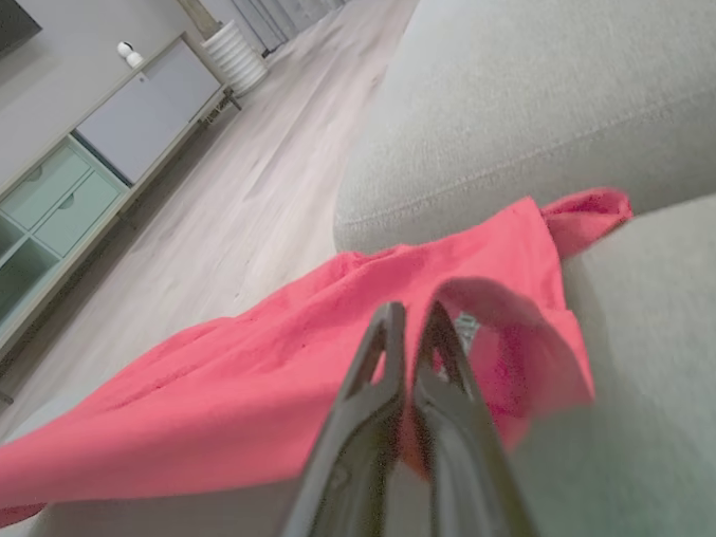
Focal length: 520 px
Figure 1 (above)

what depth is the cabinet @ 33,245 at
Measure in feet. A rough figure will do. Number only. 7
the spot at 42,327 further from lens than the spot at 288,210 yes
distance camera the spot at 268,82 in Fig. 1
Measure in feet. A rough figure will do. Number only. 11
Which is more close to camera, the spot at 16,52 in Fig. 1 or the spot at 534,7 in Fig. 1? spot at 534,7 in Fig. 1
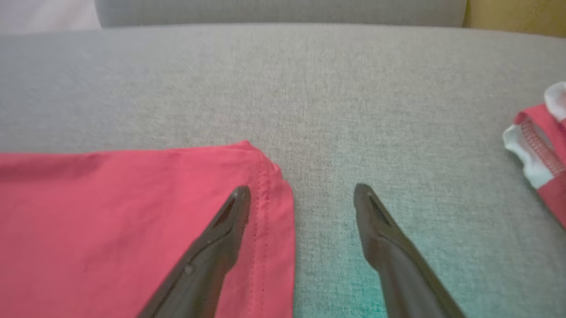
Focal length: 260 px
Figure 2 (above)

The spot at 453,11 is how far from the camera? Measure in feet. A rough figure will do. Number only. 1
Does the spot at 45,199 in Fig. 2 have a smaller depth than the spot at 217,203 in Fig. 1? yes
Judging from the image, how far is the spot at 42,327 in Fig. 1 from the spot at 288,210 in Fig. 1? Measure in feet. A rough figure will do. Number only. 4
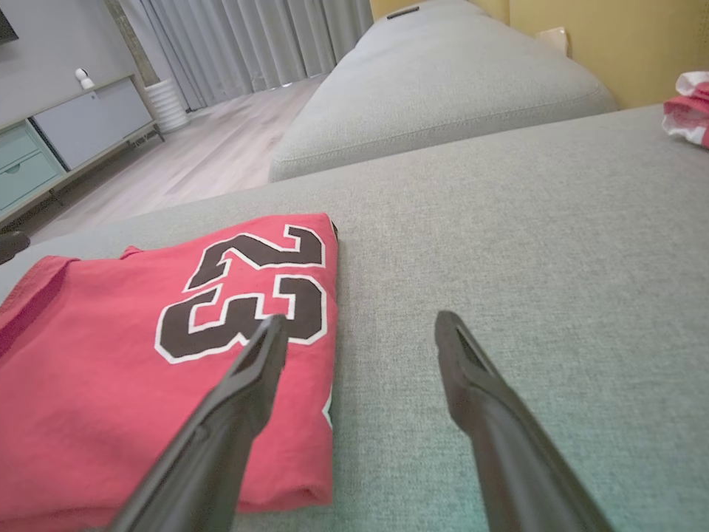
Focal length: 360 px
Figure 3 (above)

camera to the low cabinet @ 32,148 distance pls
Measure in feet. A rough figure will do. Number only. 6
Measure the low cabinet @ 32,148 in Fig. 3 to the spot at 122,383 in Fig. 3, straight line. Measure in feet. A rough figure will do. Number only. 8
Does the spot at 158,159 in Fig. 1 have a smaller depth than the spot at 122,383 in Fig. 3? no
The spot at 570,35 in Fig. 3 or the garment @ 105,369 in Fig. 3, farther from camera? spot at 570,35 in Fig. 3
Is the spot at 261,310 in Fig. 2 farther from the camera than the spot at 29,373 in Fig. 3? no
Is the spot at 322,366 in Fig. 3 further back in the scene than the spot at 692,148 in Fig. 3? no
